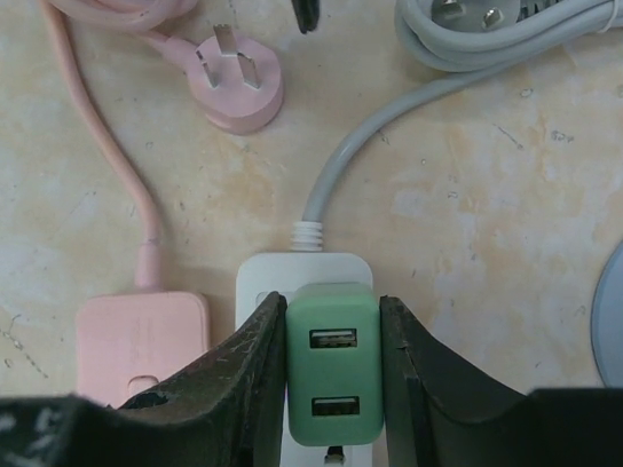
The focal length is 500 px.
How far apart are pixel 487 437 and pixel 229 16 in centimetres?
21.0

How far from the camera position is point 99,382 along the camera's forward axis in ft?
0.576

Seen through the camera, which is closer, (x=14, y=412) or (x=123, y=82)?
(x=14, y=412)

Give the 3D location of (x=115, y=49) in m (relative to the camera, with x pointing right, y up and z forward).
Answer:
(-0.081, 0.076, 0.213)

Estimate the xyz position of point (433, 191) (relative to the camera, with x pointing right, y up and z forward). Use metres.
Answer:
(0.053, 0.018, 0.212)

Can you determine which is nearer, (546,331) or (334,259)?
(334,259)

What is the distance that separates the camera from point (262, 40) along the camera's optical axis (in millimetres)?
214

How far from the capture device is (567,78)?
8.49 inches

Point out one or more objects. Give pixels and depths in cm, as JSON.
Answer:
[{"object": "green plug", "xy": [333, 373], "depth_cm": 12.7}]

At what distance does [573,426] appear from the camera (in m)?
0.032

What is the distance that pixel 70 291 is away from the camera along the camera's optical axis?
20.7 cm

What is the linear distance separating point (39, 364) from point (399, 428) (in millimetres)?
175

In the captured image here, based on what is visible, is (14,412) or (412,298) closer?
(14,412)

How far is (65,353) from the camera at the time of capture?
20.6cm

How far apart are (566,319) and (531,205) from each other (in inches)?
2.09

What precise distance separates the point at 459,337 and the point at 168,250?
0.128m

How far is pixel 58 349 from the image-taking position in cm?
20.6

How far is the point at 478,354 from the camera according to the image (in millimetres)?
208
